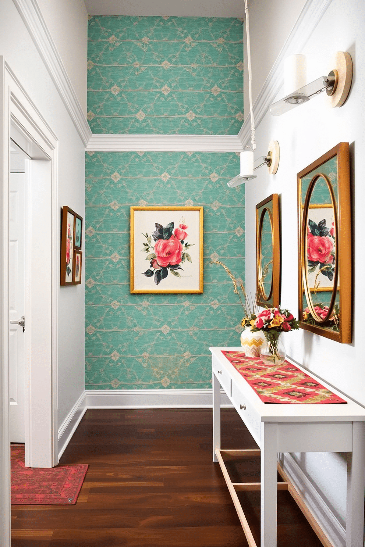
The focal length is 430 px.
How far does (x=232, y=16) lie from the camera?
14.3ft

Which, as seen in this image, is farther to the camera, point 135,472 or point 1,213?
point 135,472

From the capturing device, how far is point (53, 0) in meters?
2.84

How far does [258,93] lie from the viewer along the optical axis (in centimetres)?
353

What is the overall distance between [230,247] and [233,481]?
7.46 feet

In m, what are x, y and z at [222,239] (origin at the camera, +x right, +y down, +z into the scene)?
(0.40, -0.34, 4.36)

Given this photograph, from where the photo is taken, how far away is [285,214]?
288 cm

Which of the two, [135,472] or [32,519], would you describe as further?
[135,472]

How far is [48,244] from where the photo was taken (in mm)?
2889

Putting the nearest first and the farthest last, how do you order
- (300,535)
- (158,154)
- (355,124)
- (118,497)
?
1. (355,124)
2. (300,535)
3. (118,497)
4. (158,154)

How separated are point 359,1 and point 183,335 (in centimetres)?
316

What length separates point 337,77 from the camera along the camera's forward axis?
1.93 m

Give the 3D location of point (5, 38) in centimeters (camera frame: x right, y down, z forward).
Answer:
(-79, -105, 194)

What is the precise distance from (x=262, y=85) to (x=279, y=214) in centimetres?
124

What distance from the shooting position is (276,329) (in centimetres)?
231

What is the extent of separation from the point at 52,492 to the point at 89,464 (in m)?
0.41

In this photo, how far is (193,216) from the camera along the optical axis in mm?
4309

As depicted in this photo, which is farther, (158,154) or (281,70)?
(158,154)

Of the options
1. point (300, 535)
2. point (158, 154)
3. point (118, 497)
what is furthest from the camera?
point (158, 154)

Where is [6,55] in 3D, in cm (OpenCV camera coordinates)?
(-80, -98, 196)

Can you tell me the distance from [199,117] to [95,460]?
10.7 ft

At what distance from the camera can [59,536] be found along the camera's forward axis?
2164 millimetres

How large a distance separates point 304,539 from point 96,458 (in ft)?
5.09
